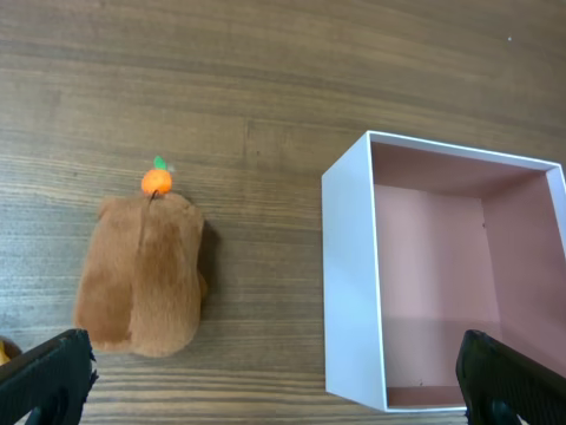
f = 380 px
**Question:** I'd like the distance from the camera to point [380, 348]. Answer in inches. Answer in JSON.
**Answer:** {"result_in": 9.1}

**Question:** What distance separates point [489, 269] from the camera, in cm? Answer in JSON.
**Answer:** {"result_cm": 39.2}

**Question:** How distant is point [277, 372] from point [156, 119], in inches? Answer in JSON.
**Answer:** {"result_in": 9.4}

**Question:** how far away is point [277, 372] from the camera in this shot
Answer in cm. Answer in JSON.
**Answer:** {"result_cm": 30.5}

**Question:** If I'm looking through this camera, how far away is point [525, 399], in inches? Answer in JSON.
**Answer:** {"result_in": 2.8}

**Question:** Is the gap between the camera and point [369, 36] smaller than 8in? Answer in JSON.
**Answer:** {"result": false}

